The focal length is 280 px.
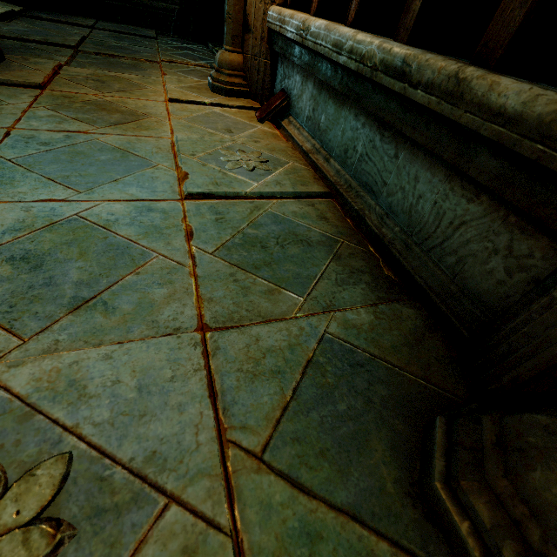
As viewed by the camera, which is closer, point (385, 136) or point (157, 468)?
point (157, 468)

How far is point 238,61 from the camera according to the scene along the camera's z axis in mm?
2992

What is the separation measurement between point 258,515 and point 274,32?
3.50 metres

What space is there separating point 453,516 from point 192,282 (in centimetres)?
109

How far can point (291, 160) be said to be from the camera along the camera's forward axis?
2164 mm

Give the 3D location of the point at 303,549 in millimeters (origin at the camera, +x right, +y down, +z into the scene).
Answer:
(57, 622, 639)

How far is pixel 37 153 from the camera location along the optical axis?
1680mm

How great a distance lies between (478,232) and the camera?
1.17m

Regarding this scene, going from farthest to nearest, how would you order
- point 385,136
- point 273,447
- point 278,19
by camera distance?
point 278,19 → point 385,136 → point 273,447

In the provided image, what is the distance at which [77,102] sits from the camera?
2.35 m

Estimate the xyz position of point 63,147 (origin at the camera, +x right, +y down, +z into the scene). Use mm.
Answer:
(-1378, -838, 1782)

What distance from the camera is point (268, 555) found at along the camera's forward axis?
0.62 metres

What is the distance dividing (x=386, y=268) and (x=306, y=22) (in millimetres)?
1898

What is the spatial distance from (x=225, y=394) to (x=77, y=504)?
0.40 meters

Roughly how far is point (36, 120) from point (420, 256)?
2.71 meters

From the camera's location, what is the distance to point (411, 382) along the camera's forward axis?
99 cm

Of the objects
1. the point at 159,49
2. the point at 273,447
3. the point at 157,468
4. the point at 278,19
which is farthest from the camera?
the point at 159,49

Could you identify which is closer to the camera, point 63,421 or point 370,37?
point 63,421

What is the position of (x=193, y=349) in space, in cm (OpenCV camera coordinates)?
(-28, 24, 93)

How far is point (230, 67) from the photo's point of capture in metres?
2.99

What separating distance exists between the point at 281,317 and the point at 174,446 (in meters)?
0.57

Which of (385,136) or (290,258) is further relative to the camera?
(385,136)

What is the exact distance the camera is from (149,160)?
6.10 feet
